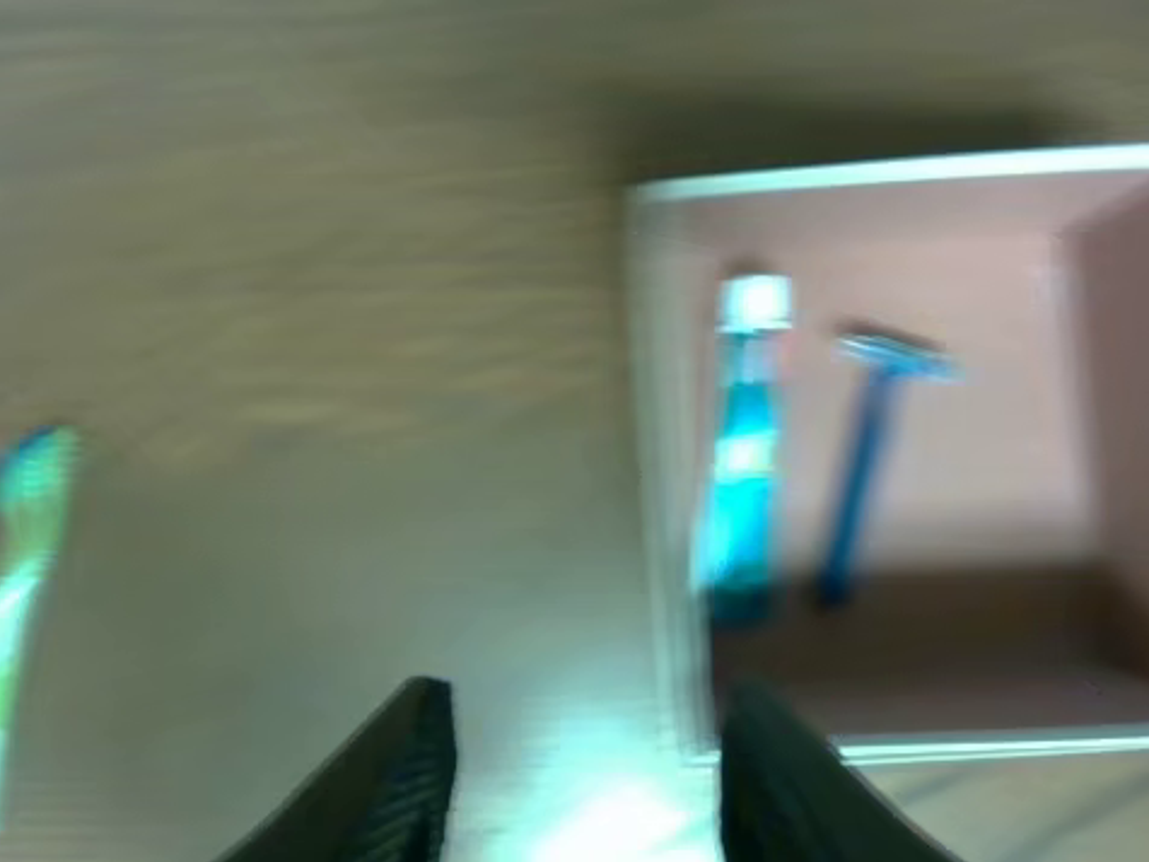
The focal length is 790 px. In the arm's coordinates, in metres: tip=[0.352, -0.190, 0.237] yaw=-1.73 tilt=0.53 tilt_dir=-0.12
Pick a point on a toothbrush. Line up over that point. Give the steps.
Toothbrush: pixel (32, 481)
Going straight down, the gripper lands at: (572, 556)
Error right in the image ≈ -0.249 m
Error up in the image ≈ 0.029 m
Image right, in the arm's axes = (cos(yaw), sin(yaw)) = (cos(-1.73), sin(-1.73)) = (-0.159, -0.987)
Image up, in the arm's axes = (-sin(yaw), cos(yaw)) = (0.987, -0.159)
Move = error right × image right + error up × image up = -0.249 × (-0.159, -0.987) + 0.029 × (0.987, -0.159) = (0.068, 0.241) m
Target = tip + move = (0.352, -0.190) + (0.068, 0.241) = (0.420, 0.051) m
Length of the move = √(0.068² + 0.241²) = 0.250 m
Already lined up (within 0.02 m)? 0.250 ≥ 0.02, so no
